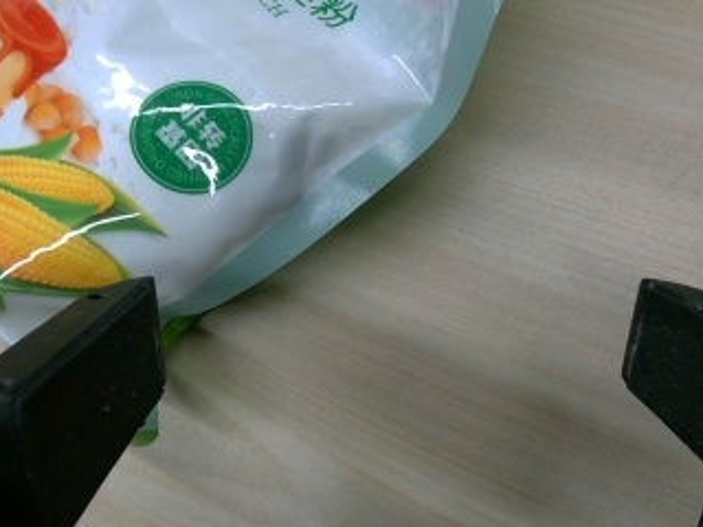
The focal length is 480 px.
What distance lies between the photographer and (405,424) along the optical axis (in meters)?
0.12

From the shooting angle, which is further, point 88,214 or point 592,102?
point 592,102

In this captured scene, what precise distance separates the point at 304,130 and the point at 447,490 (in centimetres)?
9.4

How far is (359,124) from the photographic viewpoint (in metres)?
0.11

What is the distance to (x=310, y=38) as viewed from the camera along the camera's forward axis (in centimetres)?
11.8

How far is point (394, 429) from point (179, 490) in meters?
0.06

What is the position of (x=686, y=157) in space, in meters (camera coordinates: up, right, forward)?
(0.028, 0.089, 0.126)

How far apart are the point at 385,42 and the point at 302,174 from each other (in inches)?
1.63

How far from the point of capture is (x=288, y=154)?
0.352 feet

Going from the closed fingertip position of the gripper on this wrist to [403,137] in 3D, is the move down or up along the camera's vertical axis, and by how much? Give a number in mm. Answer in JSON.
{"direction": "up", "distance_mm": 36}

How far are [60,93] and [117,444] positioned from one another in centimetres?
7.8

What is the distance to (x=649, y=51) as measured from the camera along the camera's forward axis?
0.438ft

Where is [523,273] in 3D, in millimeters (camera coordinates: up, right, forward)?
(-3, 46, 127)

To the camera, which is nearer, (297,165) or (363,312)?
(297,165)

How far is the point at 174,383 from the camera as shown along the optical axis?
138 millimetres

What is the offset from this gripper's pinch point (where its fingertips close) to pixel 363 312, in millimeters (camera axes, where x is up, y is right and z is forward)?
(-7, -5, 20)

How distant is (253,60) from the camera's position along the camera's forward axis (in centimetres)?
11.1

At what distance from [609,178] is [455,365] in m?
0.07

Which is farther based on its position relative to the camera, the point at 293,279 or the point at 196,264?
the point at 293,279

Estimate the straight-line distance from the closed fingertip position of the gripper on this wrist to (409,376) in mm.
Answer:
28

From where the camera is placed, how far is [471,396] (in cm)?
12.2

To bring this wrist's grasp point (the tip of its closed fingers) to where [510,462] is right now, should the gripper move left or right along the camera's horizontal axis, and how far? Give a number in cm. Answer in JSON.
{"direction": "right", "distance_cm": 3.1}

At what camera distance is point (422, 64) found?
113 millimetres

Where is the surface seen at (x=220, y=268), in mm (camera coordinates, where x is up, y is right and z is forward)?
(-1, -31, 114)

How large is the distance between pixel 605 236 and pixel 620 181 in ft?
0.05
